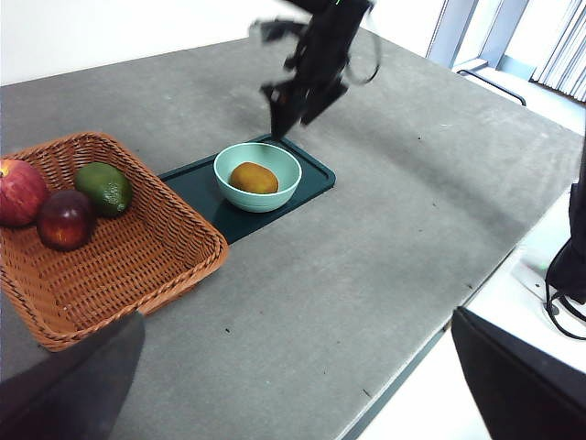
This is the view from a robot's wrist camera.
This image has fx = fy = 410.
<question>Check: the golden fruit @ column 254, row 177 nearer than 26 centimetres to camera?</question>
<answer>No.</answer>
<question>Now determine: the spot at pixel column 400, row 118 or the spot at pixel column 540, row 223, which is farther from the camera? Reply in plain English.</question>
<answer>I think the spot at pixel column 400, row 118.</answer>
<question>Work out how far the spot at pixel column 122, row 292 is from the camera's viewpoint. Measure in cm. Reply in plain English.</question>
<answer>45.4 centimetres.</answer>
